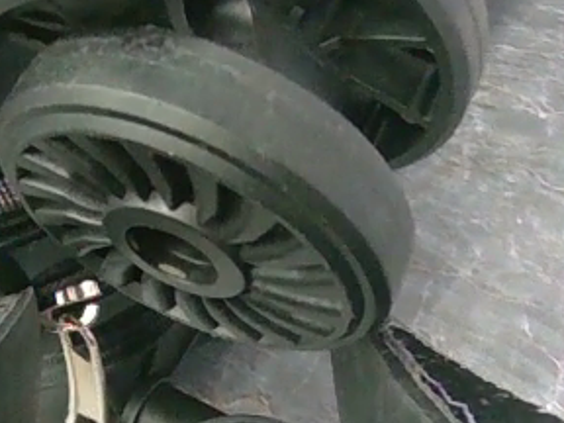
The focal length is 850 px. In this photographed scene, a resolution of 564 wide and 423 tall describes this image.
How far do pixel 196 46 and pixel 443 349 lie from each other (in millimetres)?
207

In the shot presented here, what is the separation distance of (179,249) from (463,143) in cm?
23.8

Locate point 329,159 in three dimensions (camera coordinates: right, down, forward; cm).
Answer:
(0.5, -0.5, 8.5)

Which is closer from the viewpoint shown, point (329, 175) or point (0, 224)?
point (329, 175)

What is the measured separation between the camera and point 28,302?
0.434 ft

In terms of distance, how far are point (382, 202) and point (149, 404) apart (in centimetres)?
15.7

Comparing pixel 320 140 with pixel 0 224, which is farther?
pixel 0 224

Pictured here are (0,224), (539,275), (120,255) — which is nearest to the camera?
(120,255)

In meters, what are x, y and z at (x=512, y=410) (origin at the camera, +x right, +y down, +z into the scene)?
(0.025, 0.022, 0.095)

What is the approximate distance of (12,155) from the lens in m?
0.10

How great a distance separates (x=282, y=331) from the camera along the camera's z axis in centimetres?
10.8

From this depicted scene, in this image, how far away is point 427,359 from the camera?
111 millimetres

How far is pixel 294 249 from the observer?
9.1cm

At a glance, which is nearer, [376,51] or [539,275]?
[376,51]

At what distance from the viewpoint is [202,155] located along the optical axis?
0.08 meters

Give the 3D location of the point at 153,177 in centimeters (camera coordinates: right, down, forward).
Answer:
(-1.4, -0.4, 9.1)

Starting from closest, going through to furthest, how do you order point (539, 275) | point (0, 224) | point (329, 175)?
point (329, 175)
point (0, 224)
point (539, 275)

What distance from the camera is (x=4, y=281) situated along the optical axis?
0.15 m

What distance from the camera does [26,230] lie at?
14.0cm

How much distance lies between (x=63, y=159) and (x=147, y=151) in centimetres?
1.5

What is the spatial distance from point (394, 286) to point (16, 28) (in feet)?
0.17

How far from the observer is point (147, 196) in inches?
3.78

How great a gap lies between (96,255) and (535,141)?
241mm
